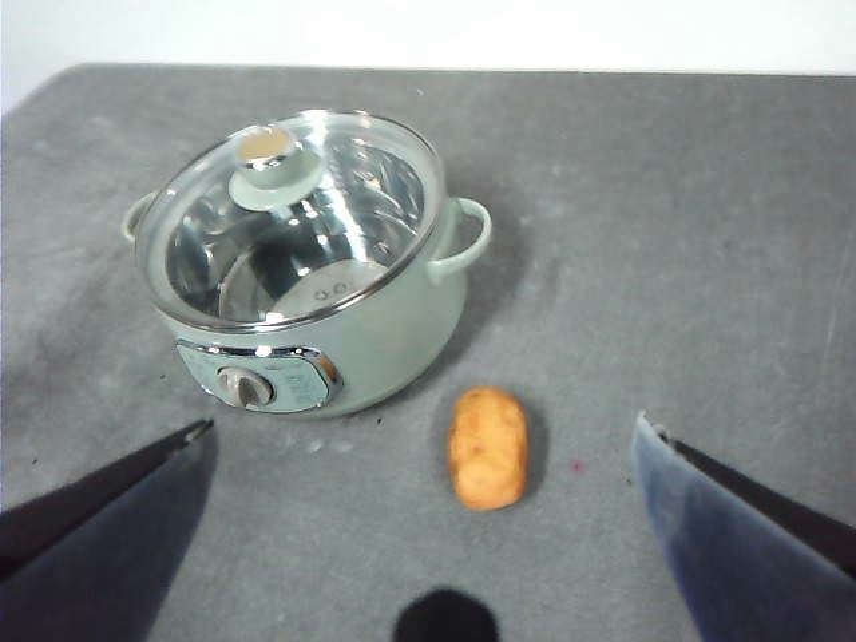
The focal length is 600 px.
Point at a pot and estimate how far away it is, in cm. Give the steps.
Location: (347, 341)
Opposite edges: (180, 356), (443, 172)
Span in the image = √((443 - 180)² + (356 - 172)²) = 321 px
Actual span ≈ 23.2 cm
Distance = focal length × actual span / span in the image = 600 × 23.2 / 321 = 43.4 cm
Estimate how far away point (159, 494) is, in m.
0.103
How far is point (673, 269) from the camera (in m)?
0.531
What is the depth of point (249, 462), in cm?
48.0
